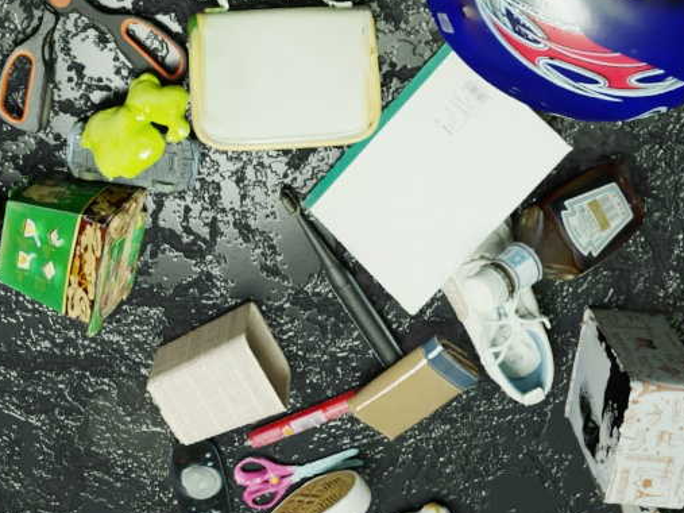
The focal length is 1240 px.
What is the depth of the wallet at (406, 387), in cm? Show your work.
Edge pixels: (363, 423), (466, 352)
True size parallel to the image plane ≈ 12.3 cm
Size in the image = √((466 − 363)² + (423 − 352)²) = 125 px
Distance from the camera = focal length × true size ÷ size in the image = 1240 × 12.3 ÷ 125 = 122.0 cm
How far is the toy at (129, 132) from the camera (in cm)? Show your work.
Edge pixels: (94, 162), (187, 90)
True size parallel to the image plane ≈ 10.2 cm
Size in the image = √((187 − 94)² + (162 − 90)²) = 118 px
Distance from the camera = focal length × true size ÷ size in the image = 1240 × 10.2 ÷ 118 = 107.2 cm
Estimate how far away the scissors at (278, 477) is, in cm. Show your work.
Edge pixels: (234, 473), (361, 463)
True size parallel to the image plane ≈ 13.3 cm
Size in the image = √((361 − 234)² + (473 − 463)²) = 127 px
Distance from the camera = focal length × true size ÷ size in the image = 1240 × 13.3 ÷ 127 = 129.9 cm
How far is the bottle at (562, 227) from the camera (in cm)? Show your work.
Edge pixels: (462, 300), (636, 191)
True size parallel to the image plane ≈ 18.4 cm
Size in the image = √((636 − 462)² + (300 − 191)²) = 205 px
Distance from the camera = focal length × true size ÷ size in the image = 1240 × 18.4 ÷ 205 = 111.3 cm
